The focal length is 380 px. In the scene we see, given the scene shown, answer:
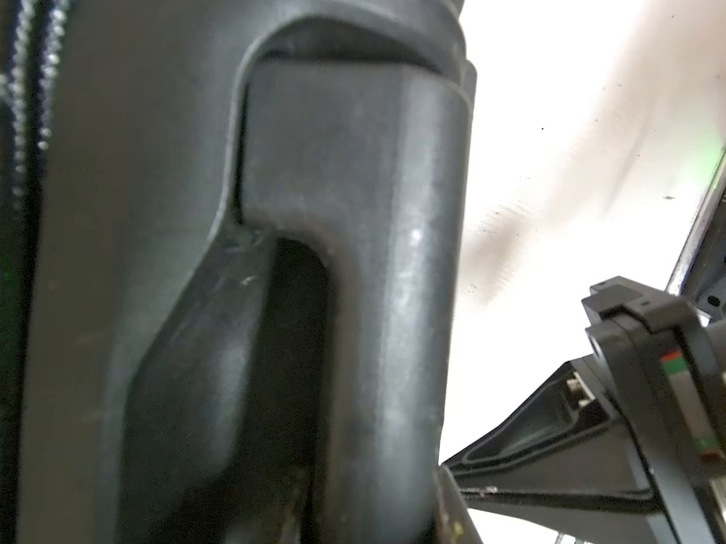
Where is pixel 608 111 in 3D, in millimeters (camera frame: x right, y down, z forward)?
(183, -112, 283)

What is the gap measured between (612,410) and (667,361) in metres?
0.03

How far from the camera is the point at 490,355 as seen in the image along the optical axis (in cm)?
28.1

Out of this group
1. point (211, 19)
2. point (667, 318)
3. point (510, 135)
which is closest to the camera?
point (211, 19)

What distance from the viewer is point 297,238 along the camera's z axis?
6.3 centimetres

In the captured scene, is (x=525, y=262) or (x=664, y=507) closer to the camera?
(x=664, y=507)

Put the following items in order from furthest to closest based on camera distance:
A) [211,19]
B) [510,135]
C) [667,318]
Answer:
[510,135], [667,318], [211,19]

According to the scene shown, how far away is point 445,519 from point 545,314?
24.3 centimetres

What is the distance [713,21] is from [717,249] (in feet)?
0.54

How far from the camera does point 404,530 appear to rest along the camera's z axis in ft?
0.22

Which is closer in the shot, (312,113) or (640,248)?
(312,113)

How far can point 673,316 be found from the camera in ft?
0.38

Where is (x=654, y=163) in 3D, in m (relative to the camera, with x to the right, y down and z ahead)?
(0.221, -0.077, 0.287)

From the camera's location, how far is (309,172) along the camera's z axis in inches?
2.35

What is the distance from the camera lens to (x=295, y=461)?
8.1 cm

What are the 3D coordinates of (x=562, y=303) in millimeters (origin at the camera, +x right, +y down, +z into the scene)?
(149, 22, 284)

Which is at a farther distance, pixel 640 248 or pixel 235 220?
pixel 640 248

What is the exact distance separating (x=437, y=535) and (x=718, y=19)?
40.6 cm

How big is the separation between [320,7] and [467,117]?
0.03 m

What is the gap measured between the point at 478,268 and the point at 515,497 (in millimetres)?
158

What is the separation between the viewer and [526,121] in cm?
27.8

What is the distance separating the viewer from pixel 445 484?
0.253ft

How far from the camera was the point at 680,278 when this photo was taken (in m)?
0.29
